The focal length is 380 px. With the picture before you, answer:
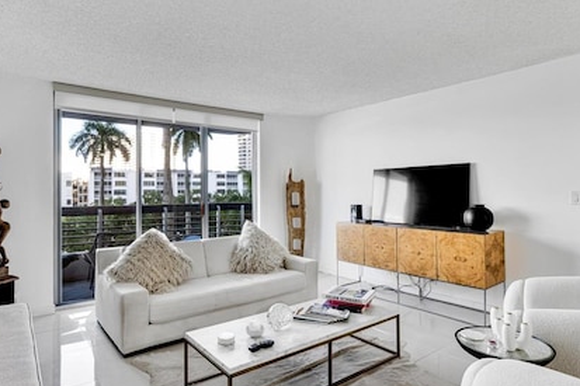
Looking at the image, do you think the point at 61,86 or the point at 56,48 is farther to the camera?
the point at 61,86

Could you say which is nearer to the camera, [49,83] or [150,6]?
[150,6]

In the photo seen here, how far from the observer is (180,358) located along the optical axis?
2728 millimetres

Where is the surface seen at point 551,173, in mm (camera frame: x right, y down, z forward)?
(2312, -181, 3513)

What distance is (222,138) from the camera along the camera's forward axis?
508 centimetres

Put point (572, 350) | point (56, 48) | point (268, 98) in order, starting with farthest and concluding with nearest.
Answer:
point (268, 98) → point (56, 48) → point (572, 350)

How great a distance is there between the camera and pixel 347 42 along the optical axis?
286 centimetres

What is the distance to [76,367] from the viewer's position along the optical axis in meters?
2.57

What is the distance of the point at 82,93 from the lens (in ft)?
12.3

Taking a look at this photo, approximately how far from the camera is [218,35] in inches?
105

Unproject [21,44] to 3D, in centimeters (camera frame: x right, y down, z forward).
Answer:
(-201, -111, 271)

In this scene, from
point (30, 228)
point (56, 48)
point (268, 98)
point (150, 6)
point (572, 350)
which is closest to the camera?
point (572, 350)

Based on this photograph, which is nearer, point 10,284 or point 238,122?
point 10,284

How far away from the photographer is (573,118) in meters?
3.38

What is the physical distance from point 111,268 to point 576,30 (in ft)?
12.7

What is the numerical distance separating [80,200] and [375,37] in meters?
3.36

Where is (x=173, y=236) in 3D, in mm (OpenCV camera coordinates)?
(-1448, 529, 4624)

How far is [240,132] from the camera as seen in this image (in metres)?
5.28

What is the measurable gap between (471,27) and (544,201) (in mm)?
1834

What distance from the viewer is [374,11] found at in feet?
7.80

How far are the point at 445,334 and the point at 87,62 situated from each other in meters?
3.77

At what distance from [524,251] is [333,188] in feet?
8.18

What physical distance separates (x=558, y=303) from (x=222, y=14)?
2.56 metres
